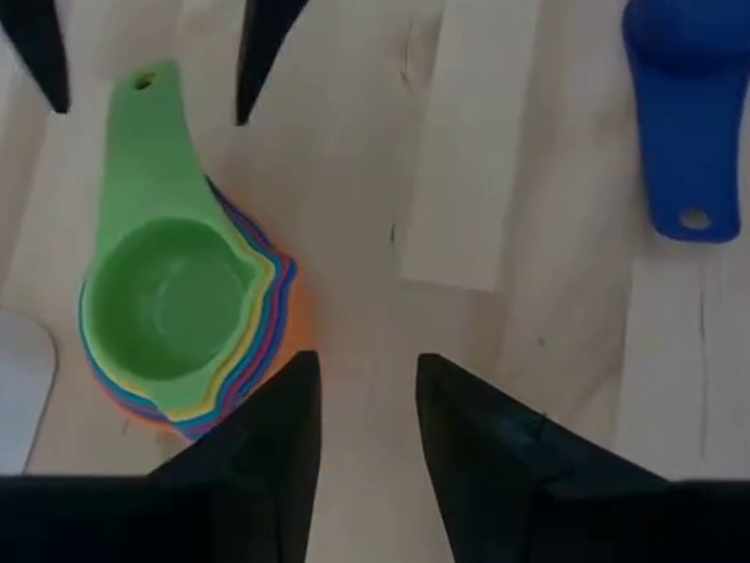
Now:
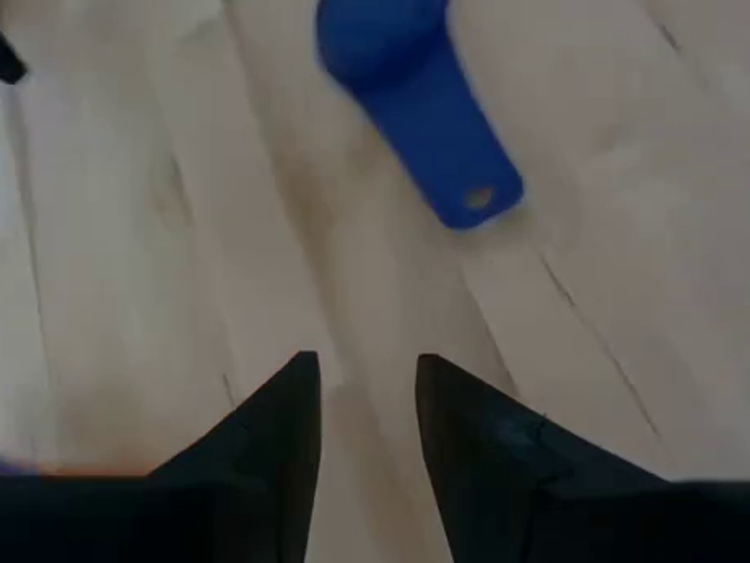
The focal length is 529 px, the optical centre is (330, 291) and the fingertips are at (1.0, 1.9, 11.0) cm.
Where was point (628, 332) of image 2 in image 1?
[732, 381]
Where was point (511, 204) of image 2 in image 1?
[719, 241]
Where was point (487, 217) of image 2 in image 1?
[692, 239]
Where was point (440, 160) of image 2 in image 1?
[678, 168]
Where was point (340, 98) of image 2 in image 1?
[618, 58]
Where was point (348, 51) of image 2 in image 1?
[661, 24]
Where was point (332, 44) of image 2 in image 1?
[650, 9]
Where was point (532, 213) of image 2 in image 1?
[720, 254]
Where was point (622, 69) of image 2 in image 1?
out of view
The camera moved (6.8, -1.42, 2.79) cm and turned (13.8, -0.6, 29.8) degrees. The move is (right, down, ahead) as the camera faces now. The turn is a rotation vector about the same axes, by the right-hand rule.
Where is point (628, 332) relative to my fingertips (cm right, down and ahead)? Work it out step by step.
In image 1: (732, 381)
Lens distortion: small
Without the rotation = (732, 381) rotated by (-13.8, 0.6, -29.8) degrees = (773, 287)
Parallax in x = 773 - 628 = 145 px
Pixels from centre = 773 - 330 = 443 px
Depth = (focal length · move right - pixels from centre · move ahead) / parallax = (529 · 6.8 - 443 · 2.79) / 145 = (3597.2 - 1235.97) / 145 = 2361.23 / 145 = 16.3 cm
Right of the camera = (x - centre x) · depth / focal length = (628 - 330) · 16.3 / 529 = 9.2 cm
Down from the camera = (y - centre y) · depth / focal length = (332 - 291) · 16.3 / 529 = 1.3 cm
Offset = (right, down, depth) - fingertips = (9.2, 1.3, 16.3) - (1.0, 1.9, 11.0) = (8.2, -0.6, 5.3) cm
Between the fingers? no
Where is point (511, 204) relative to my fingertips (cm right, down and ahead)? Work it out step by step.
In image 1: (719, 241)
Lens distortion: small
Without the rotation = (719, 241) rotated by (-13.8, 0.6, -29.8) degrees = (670, 180)
Parallax in x = 670 - 511 = 159 px
Pixels from centre = 670 - 330 = 340 px
Depth = (focal length · move right - pixels from centre · move ahead) / parallax = (529 · 6.8 - 340 · 2.79) / 159 = (3597.2 - 948.6) / 159 = 2648.6 / 159 = 16.7 cm
Right of the camera = (x - centre x) · depth / focal length = (511 - 330) · 16.7 / 529 = 5.7 cm
Down from the camera = (y - centre y) · depth / focal length = (204 - 291) · 16.7 / 529 = -2.7 cm
Offset = (right, down, depth) - fingertips = (5.7, -2.7, 16.7) - (1.0, 1.9, 11.0) = (4.7, -4.6, 5.7) cm
Between the fingers? no
